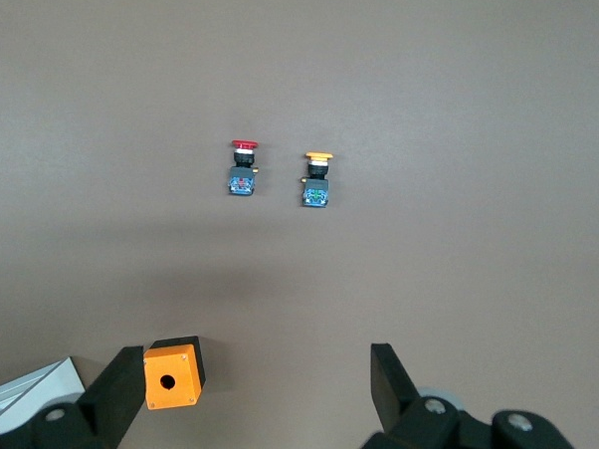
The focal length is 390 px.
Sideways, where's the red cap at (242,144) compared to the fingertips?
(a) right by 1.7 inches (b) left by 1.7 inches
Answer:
b
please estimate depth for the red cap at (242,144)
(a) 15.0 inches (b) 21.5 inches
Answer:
b
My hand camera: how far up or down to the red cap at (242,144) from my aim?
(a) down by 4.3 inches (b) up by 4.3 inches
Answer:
b
